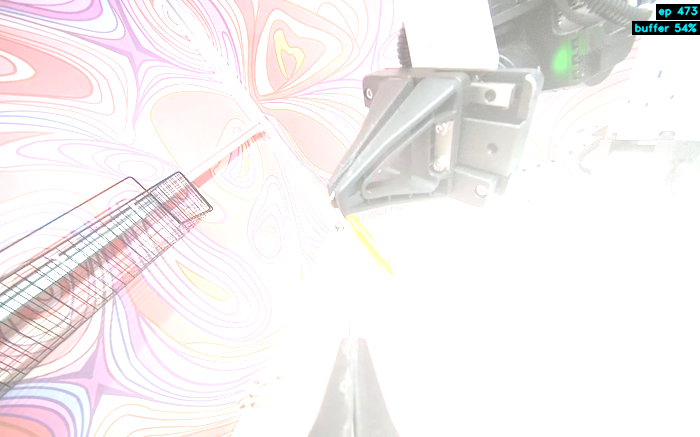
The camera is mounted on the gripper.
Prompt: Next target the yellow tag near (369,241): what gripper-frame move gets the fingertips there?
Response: Move 1.0 centimeters to the right, 1.6 centimeters up and 5.1 centimeters forward.

